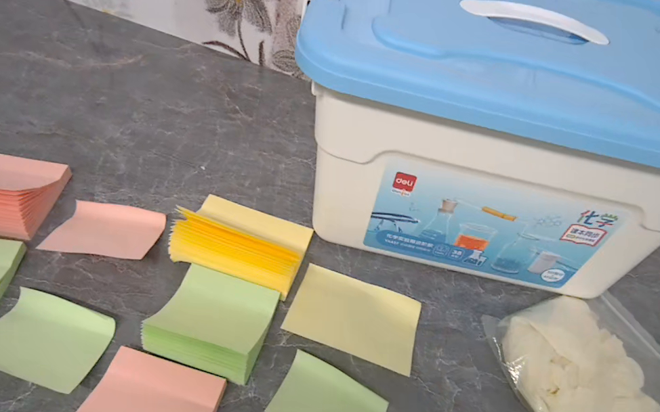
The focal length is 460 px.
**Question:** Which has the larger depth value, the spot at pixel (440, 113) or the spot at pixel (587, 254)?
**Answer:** The spot at pixel (587, 254).

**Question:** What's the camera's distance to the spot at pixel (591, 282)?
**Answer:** Approximately 15.5 inches.

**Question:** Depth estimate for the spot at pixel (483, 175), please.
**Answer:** 13.0 inches.

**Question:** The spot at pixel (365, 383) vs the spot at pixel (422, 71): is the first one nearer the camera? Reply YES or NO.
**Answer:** NO.

